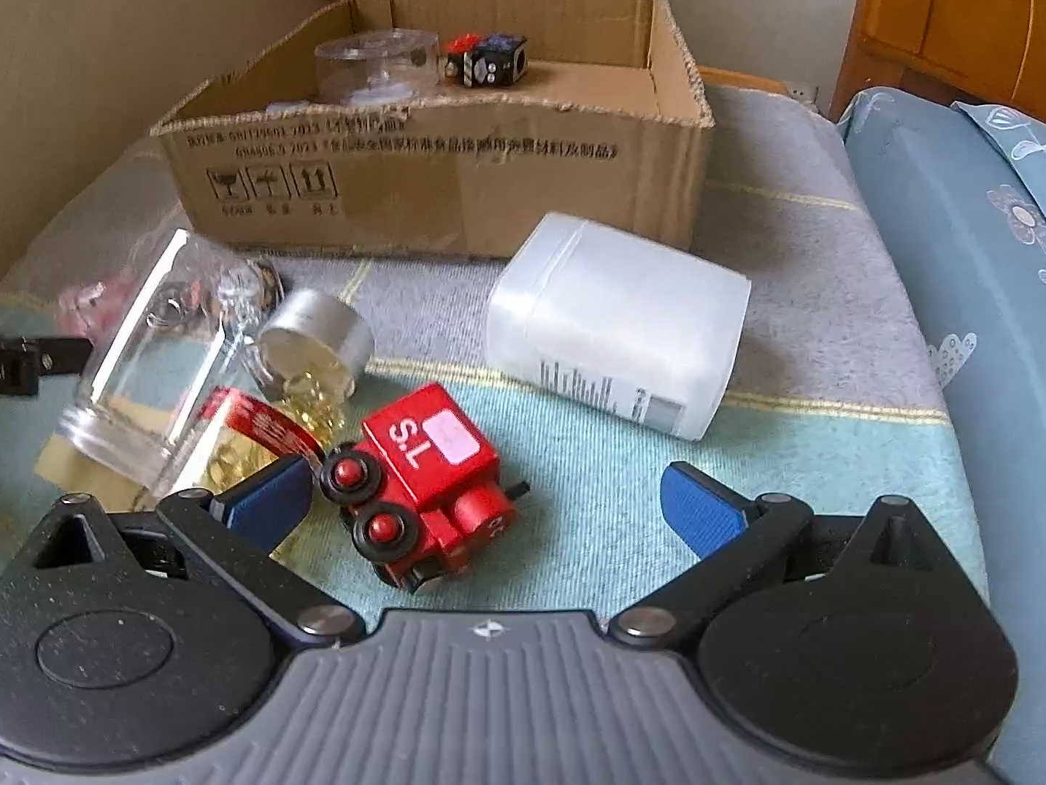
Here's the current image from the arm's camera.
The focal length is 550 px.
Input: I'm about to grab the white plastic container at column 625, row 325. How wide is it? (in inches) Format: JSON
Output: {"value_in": 3}
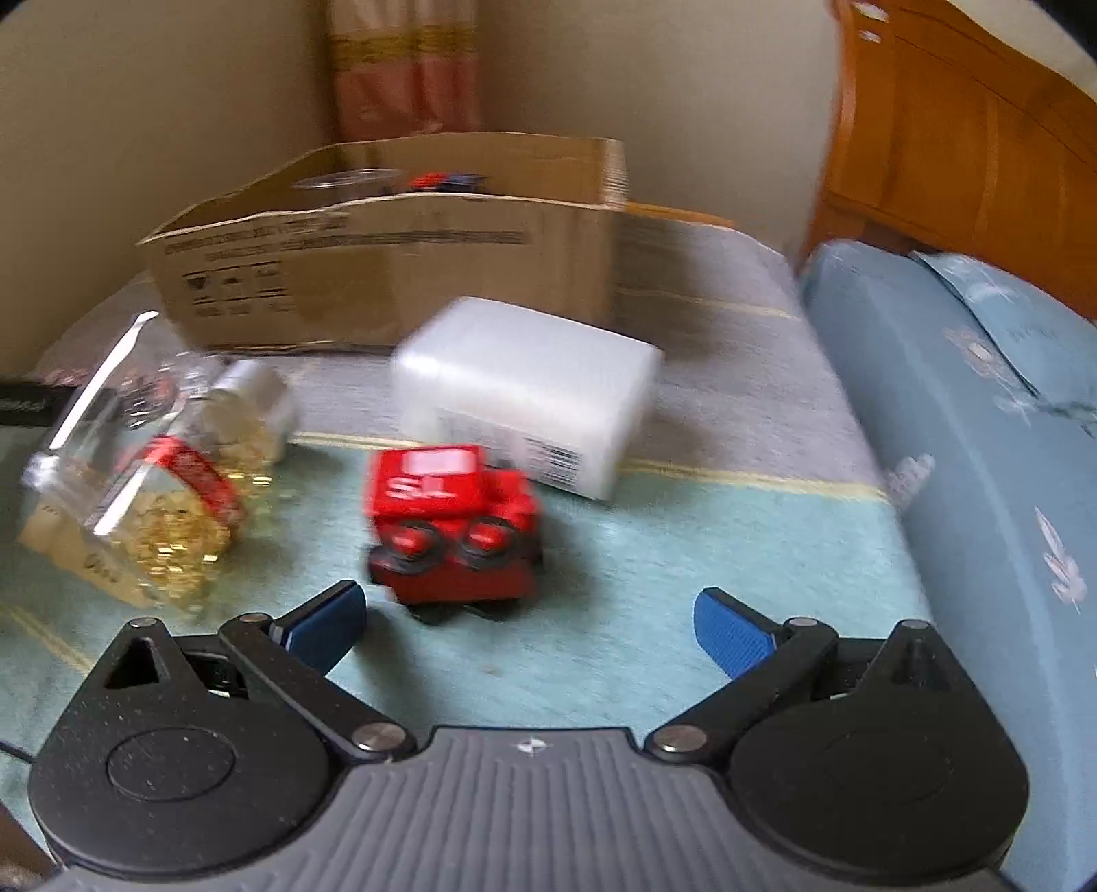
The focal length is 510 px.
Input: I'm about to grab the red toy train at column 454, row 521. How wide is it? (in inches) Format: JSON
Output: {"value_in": 2}
